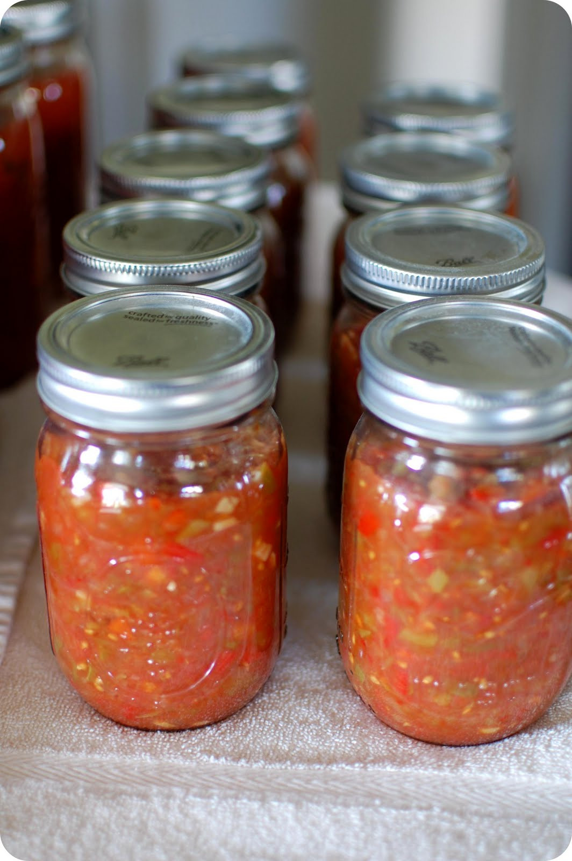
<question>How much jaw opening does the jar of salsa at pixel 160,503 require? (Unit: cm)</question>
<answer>7.6 centimeters</answer>
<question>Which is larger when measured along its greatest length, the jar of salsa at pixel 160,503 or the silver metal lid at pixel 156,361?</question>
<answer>the jar of salsa</answer>
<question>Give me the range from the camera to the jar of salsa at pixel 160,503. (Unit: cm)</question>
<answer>46.6 centimeters</answer>
